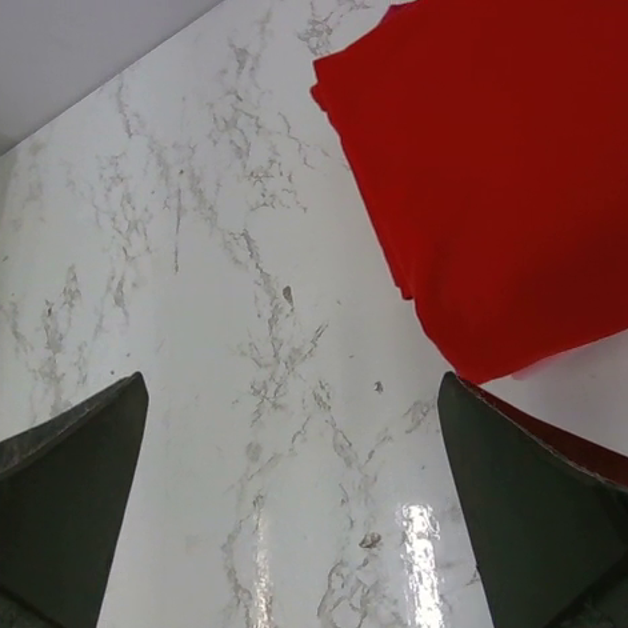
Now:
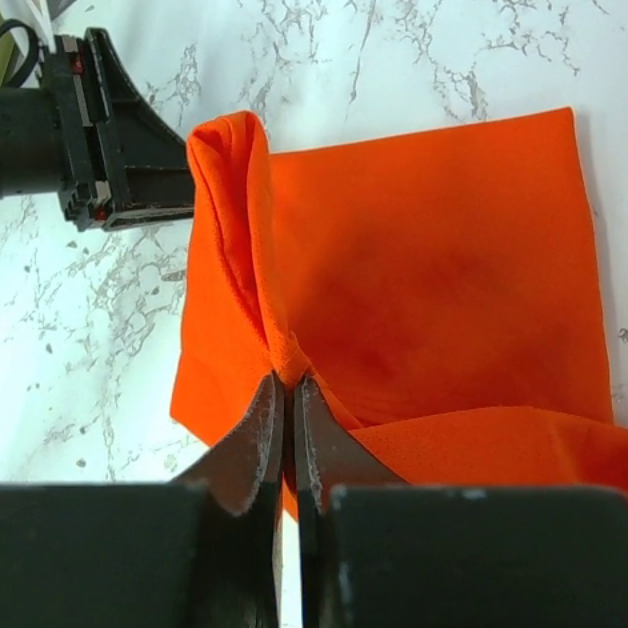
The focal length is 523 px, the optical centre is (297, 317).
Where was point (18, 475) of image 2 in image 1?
out of view
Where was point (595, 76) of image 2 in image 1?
[316, 209]
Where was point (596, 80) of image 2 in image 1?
[318, 212]
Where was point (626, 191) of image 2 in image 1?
[352, 280]
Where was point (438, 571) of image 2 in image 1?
on the gripper
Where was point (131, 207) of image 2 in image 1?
moved
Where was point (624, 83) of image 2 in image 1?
[334, 208]
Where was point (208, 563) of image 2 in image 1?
on the gripper
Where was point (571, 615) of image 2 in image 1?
on the gripper
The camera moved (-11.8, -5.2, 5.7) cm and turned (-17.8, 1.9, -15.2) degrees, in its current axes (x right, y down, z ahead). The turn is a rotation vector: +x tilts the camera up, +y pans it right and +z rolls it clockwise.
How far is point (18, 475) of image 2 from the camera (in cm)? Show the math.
Same point in image 1: out of view, so can't triangulate
Estimated depth ~ 44.4 cm
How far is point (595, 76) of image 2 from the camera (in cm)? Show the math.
Same point in image 1: (316, 209)
Lens distortion: small
Corrected for the turn = (316, 209) rotated by (17.8, -1.9, 15.2) degrees = (354, 32)
Disparity in x = 354 - 595 = -241 px
Pixels from centre = 354 - 297 = 57 px
Depth = (focal length * move right - pixels from centre * move ahead) / disparity = (523 * (-11.8) - 57 * 5.7) / (-241) = (-6171.4 - 324.9) / (-241) = -6496.3 / (-241) = 27.0 cm
